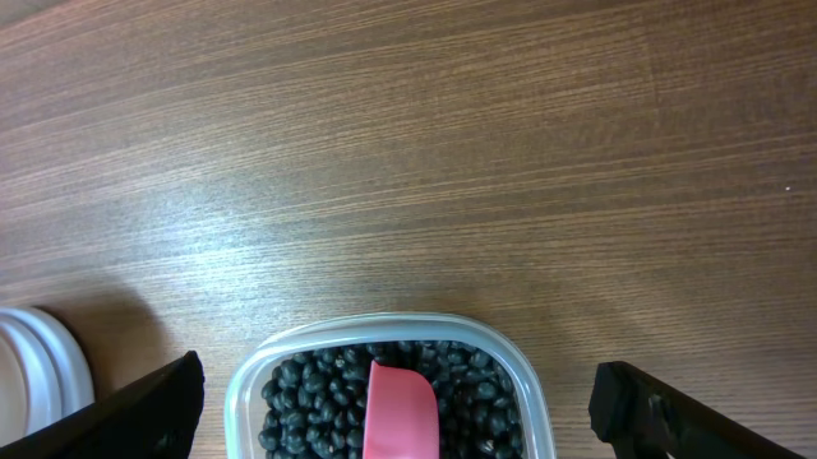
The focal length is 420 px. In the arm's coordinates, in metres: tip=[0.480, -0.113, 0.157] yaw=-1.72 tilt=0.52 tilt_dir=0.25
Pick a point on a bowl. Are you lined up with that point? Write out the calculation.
Bowl: pixel (389, 325)
Spot straight below the gripper: (451, 314)
Offset right in the image ≈ -0.028 m
Offset up in the image ≈ -0.006 m
Image right, in the arm's axes = (cos(yaw), sin(yaw)) = (cos(-1.72), sin(-1.72)) = (-0.149, -0.989)
Image up, in the arm's axes = (-sin(yaw), cos(yaw)) = (0.989, -0.149)
Move = offset right × image right + offset up × image up = -0.028 × (-0.149, -0.989) + (-0.006) × (0.989, -0.149) = (-0.002, 0.029) m
Target = tip + move = (0.480, -0.113) + (-0.002, 0.029) = (0.478, -0.084) m
Distance to move = √((-0.002)² + 0.029²) = 0.029 m
Lined up (within 0.02 m)? 0.029 ≥ 0.02, so no
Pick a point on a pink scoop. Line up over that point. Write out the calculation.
Pink scoop: pixel (401, 437)
Spot straight below the gripper: (451, 314)
Offset right in the image ≈ -0.021 m
Offset up in the image ≈ -0.056 m
Image right, in the arm's axes = (cos(yaw), sin(yaw)) = (cos(-1.72), sin(-1.72)) = (-0.149, -0.989)
Image up, in the arm's axes = (-sin(yaw), cos(yaw)) = (0.989, -0.149)
Move = offset right × image right + offset up × image up = -0.021 × (-0.149, -0.989) + (-0.056) × (0.989, -0.149) = (-0.052, 0.029) m
Target = tip + move = (0.480, -0.113) + (-0.052, 0.029) = (0.428, -0.084) m
Distance to move = √((-0.052)² + 0.029²) = 0.060 m
Lined up before moving (within 0.02 m)? 0.060 ≥ 0.02, so no
